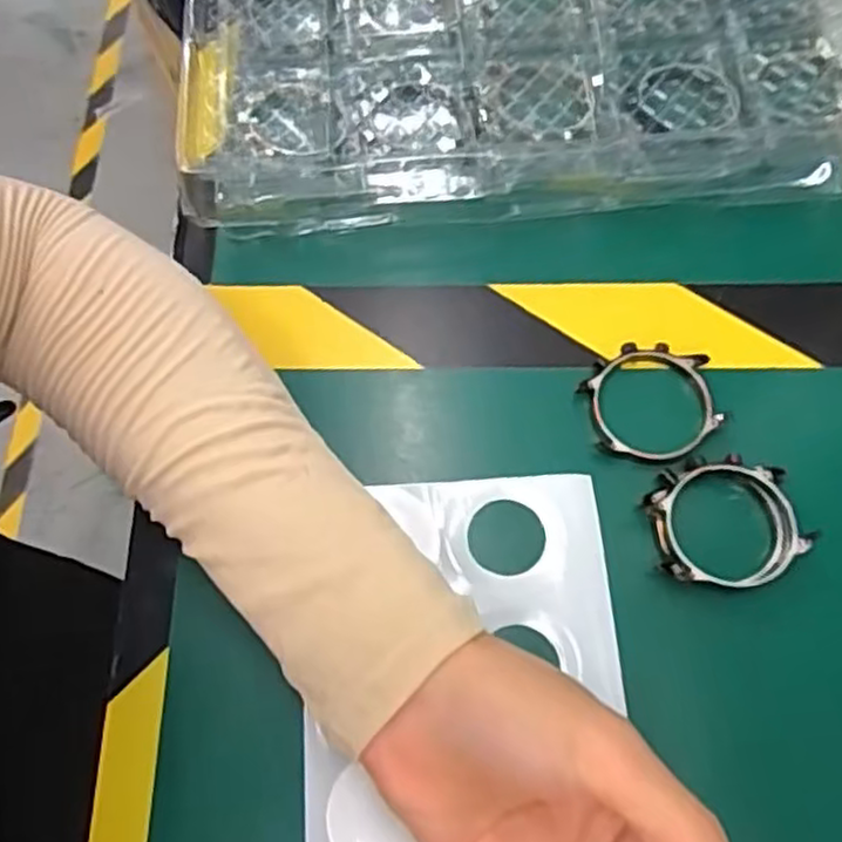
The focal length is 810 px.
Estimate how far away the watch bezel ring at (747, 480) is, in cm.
28.9
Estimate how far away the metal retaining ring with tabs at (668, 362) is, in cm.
31.5
